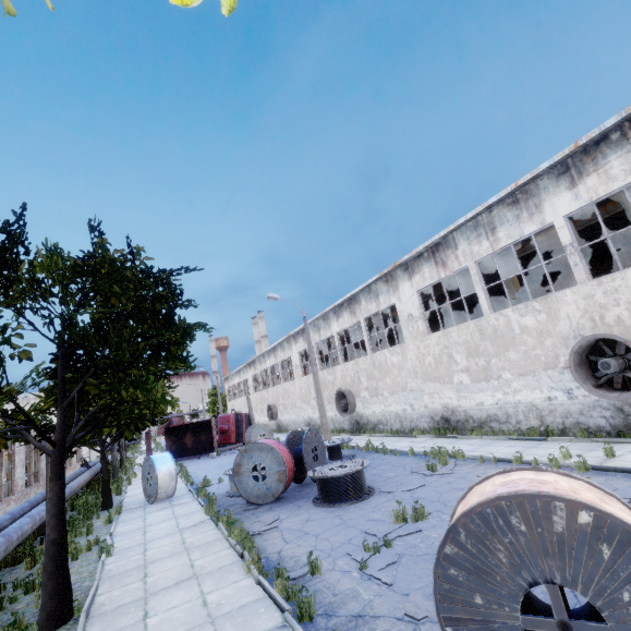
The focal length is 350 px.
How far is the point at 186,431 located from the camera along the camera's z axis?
33347 mm

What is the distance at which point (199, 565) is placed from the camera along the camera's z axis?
820cm

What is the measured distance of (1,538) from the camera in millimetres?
8945

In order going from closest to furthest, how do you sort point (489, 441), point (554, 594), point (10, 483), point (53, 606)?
point (554, 594) < point (53, 606) < point (489, 441) < point (10, 483)

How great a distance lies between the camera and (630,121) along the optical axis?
11.3 metres

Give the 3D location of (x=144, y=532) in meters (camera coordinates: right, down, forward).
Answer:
(-5.71, 7.24, 11.63)

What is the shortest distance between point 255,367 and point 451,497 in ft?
136

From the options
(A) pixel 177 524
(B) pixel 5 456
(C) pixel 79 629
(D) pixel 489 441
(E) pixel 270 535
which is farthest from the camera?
(B) pixel 5 456

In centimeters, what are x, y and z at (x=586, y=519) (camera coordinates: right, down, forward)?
(224, 169, 295)

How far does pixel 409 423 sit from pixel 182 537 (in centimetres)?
1479

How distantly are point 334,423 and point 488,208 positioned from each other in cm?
2092

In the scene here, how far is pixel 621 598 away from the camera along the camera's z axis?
9.22 ft

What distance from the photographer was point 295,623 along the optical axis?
5167mm

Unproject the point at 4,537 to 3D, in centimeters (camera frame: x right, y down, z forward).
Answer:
(-814, 583, 907)

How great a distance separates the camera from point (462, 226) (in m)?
17.1

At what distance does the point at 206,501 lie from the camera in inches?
526

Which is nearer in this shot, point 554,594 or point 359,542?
point 554,594

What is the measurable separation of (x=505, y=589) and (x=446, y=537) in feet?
1.88

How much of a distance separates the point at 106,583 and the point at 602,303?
16.8m

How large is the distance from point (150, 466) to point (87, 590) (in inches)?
326

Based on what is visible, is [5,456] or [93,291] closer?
[93,291]

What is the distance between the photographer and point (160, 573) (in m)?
8.09

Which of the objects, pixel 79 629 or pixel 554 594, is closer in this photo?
pixel 554 594
